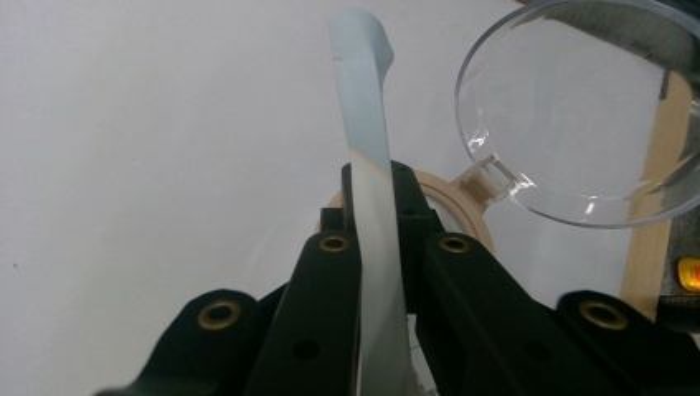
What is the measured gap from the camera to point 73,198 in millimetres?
234

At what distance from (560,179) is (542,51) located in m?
0.12

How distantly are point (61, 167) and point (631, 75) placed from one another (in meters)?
0.45

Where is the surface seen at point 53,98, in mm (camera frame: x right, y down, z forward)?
(-210, -71, 251)

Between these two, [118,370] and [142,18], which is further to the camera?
[142,18]

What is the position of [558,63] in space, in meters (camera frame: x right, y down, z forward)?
(0.180, -0.116, 0.306)

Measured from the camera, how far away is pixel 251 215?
0.24 meters

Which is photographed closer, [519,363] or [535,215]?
[519,363]

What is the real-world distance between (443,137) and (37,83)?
29.8cm

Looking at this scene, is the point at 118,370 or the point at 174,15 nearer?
the point at 118,370

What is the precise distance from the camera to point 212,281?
0.753 feet

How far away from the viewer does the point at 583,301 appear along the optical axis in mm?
63

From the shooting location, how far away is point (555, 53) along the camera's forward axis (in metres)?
0.31

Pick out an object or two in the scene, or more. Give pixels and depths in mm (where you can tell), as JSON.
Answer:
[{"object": "clear round lid", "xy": [578, 106]}, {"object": "packet", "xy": [368, 155], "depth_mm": 93}, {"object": "tan ring", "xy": [461, 205]}]

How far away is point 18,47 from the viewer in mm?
259

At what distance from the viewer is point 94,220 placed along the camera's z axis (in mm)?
232

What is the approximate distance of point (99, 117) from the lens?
0.824 ft
